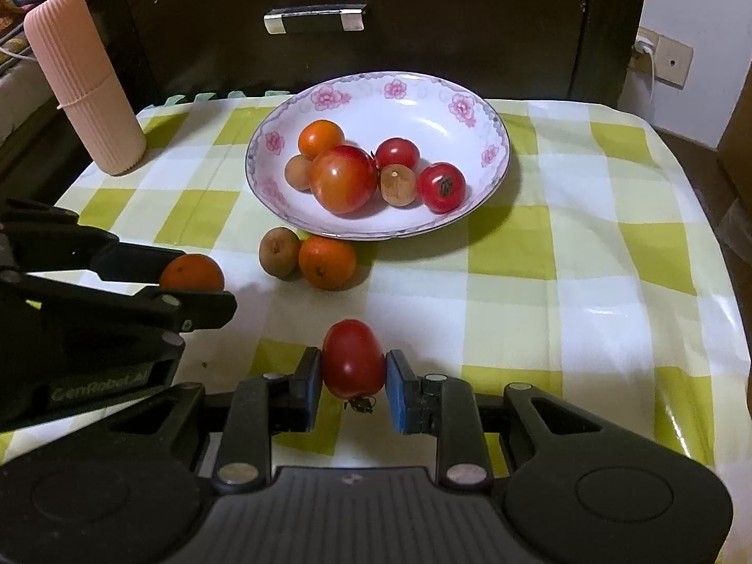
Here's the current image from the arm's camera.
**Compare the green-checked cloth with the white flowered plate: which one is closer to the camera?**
the green-checked cloth

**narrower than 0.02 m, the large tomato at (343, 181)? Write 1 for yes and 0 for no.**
0

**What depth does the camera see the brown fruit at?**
approximately 0.226 m

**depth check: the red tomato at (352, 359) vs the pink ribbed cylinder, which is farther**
the pink ribbed cylinder

